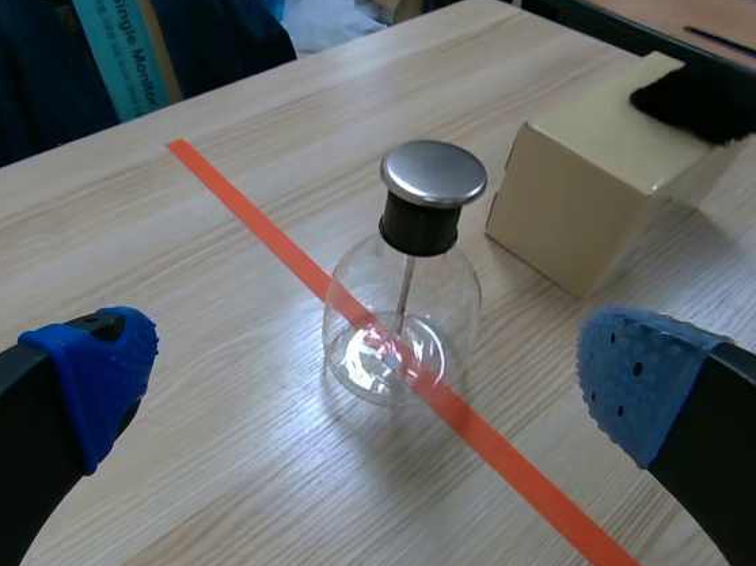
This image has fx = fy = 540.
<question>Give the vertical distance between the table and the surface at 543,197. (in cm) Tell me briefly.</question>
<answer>Its height is 5.9 centimeters.</answer>
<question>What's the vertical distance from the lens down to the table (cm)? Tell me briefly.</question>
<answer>The camera is at 30.4 centimeters.</answer>
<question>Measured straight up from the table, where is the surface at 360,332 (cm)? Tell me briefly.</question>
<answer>It's 6.1 centimeters up.</answer>
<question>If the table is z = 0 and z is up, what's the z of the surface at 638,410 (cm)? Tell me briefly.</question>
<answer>Its height is 22.1 centimeters.</answer>
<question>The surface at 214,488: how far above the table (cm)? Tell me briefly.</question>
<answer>It's 0.0 centimeters up.</answer>
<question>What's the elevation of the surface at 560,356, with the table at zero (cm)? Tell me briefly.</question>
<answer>Its height is 0.0 centimeters.</answer>
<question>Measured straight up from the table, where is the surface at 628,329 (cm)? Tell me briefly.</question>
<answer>It's 23.0 centimeters up.</answer>
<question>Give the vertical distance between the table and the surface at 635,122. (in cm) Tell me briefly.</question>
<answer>Its height is 10.1 centimeters.</answer>
